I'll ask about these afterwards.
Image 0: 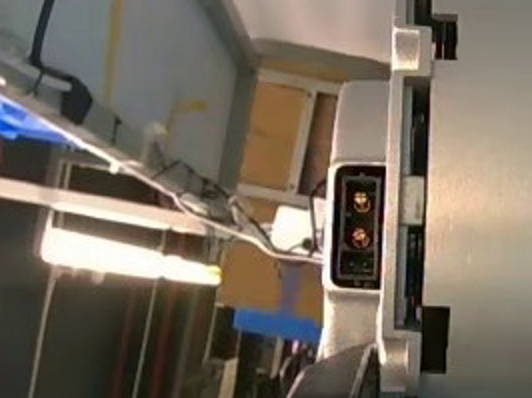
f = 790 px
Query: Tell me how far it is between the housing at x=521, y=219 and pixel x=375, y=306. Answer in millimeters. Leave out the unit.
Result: 23
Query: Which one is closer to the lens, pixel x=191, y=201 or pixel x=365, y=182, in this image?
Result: pixel x=365, y=182
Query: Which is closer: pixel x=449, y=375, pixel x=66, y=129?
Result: pixel x=449, y=375
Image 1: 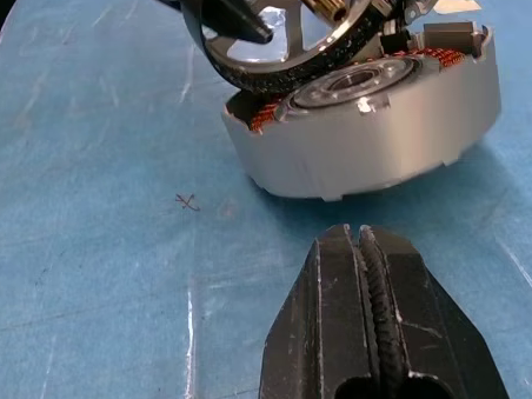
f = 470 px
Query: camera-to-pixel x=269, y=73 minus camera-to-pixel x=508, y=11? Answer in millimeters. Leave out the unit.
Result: -101
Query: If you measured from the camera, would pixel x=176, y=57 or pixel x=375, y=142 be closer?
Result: pixel x=375, y=142
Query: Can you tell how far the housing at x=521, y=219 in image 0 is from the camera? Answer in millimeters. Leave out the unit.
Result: 88
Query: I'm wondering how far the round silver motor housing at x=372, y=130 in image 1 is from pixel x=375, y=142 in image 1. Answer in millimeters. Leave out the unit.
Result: 3
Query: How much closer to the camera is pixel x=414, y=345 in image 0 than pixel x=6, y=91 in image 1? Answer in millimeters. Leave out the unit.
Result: 184
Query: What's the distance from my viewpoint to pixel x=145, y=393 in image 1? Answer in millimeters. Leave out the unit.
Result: 142
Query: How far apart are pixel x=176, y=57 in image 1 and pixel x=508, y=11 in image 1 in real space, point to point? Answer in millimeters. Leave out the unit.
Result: 191
